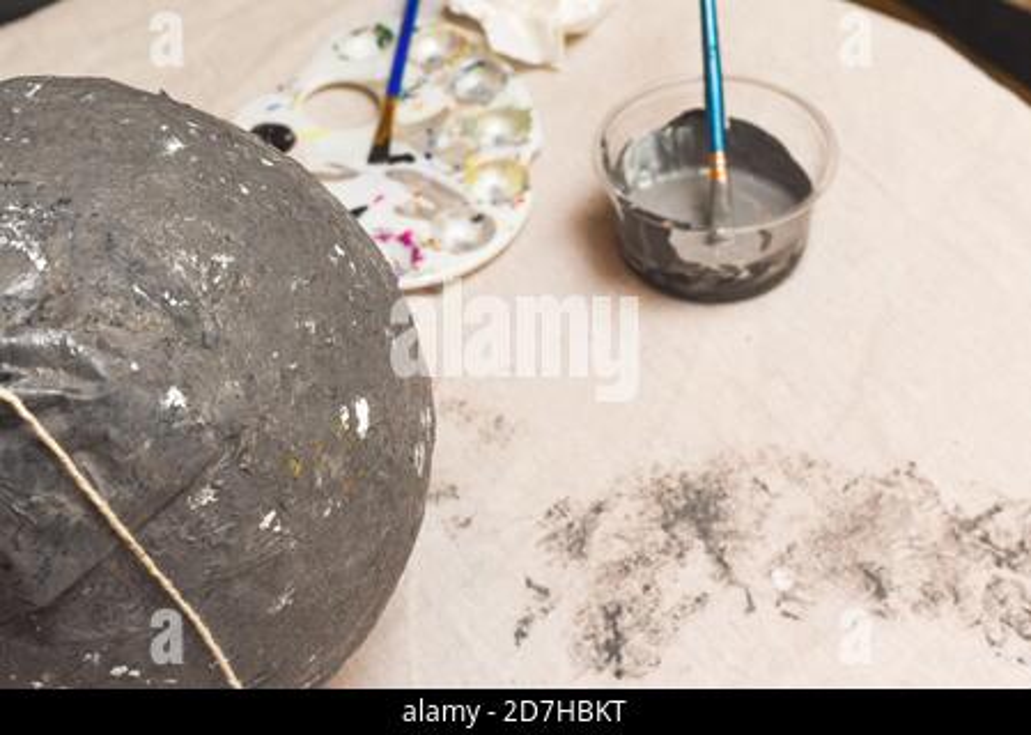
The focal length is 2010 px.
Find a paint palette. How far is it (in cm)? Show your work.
Location: (430, 148)
Edges: (306, 67), (524, 221)
Apparent size = √((524 - 306)² + (221 - 67)²) = 267 px
Actual size ≈ 13.7 cm
Distance = focal length · actual size / apparent size = 2010 · 13.7 / 267 = 103.1 cm
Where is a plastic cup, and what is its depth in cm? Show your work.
Location: (680, 187)
Edges: (611, 198), (834, 168)
Apparent size = √((834 - 611)² + (198 - 168)²) = 225 px
Actual size ≈ 11.1 cm
Distance = focal length · actual size / apparent size = 2010 · 11.1 / 225 = 99.2 cm
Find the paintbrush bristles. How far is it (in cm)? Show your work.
Location: (384, 132)
Edges: (377, 161), (391, 97)
Apparent size = √((391 - 377)² + (161 - 97)²) = 66 px
Actual size ≈ 3.4 cm
Distance = focal length · actual size / apparent size = 2010 · 3.4 / 66 = 103.5 cm
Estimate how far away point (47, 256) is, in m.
0.724
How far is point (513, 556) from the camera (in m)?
0.885
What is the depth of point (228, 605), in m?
0.752
